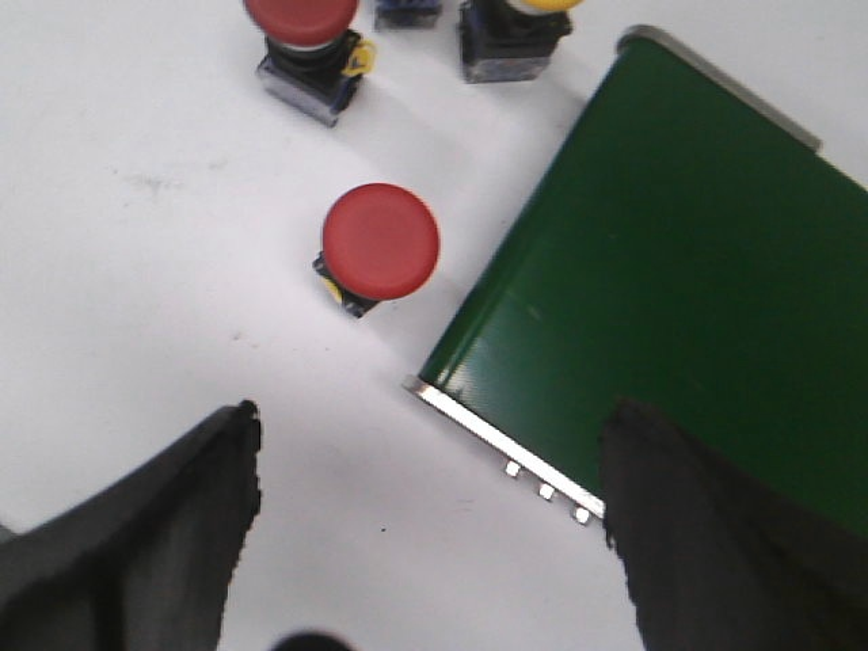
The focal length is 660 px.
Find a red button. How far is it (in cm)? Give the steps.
Location: (381, 240)
Edges: (381, 183), (381, 299)
Apparent size = 299 - 183 = 116 px
Real size: about 3.8 cm
Depth = focal length * real size / apparent size = 660 * 3.8 / 116 = 21.6 cm
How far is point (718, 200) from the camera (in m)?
0.24
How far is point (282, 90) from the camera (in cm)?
27.7
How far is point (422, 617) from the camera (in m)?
0.28
